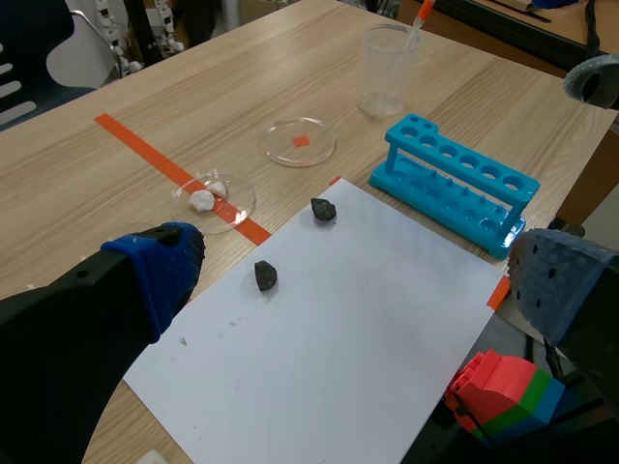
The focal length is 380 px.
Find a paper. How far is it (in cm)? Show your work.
Location: (338, 358)
Edge pixels: (214, 283), (427, 417)
Apparent size = √((427 - 214)² + (417 - 283)²) = 252 px
Actual size ≈ 21.1 cm
Depth = focal length × actual size / apparent size = 380 × 21.1 / 252 = 31.8 cm
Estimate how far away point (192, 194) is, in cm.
40.7
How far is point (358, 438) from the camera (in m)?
0.28
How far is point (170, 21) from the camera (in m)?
1.91
